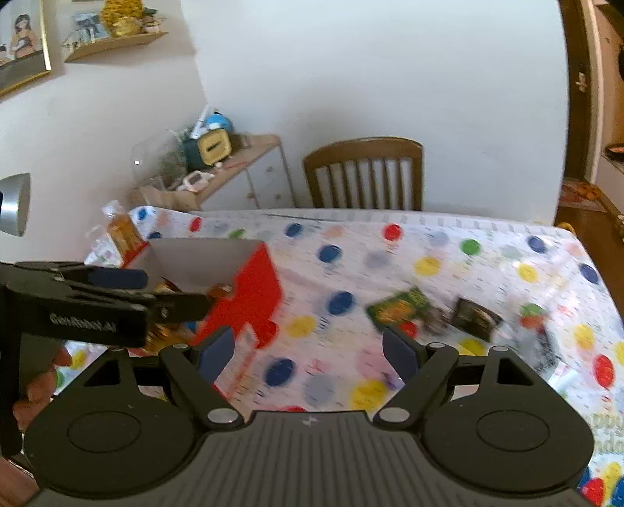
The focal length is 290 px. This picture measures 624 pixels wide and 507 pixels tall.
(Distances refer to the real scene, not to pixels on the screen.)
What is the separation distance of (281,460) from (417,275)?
0.434 meters

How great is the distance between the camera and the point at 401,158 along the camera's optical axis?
3.252 feet

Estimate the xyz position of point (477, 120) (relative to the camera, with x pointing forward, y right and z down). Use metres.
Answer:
(0.891, 0.650, -0.538)

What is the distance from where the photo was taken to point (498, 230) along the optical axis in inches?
18.98

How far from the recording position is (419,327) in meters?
0.363

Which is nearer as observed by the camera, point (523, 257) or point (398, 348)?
point (398, 348)

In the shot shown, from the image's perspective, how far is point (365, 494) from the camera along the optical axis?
1.38 inches

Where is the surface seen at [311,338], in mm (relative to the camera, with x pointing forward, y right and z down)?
(388, 4, 106)

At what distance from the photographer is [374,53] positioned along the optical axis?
880 mm

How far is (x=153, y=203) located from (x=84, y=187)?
0.287 meters

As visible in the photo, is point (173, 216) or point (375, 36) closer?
point (173, 216)

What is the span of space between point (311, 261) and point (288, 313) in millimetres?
127

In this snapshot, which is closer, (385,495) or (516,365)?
(385,495)

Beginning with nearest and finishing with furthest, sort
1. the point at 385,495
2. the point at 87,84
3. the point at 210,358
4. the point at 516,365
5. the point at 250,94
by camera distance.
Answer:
1. the point at 385,495
2. the point at 516,365
3. the point at 210,358
4. the point at 87,84
5. the point at 250,94

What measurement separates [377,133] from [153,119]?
922 millimetres

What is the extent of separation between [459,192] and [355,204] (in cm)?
46.1

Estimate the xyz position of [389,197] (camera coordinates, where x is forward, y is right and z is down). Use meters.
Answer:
(1.112, 0.321, -0.247)

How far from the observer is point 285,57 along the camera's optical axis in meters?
0.996

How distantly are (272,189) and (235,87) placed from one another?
53.0 cm

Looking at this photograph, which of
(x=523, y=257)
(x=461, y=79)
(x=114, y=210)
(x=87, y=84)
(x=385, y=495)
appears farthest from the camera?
(x=461, y=79)

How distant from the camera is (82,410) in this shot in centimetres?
4.5

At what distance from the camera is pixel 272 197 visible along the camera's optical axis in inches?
48.99

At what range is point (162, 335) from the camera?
1.299 ft
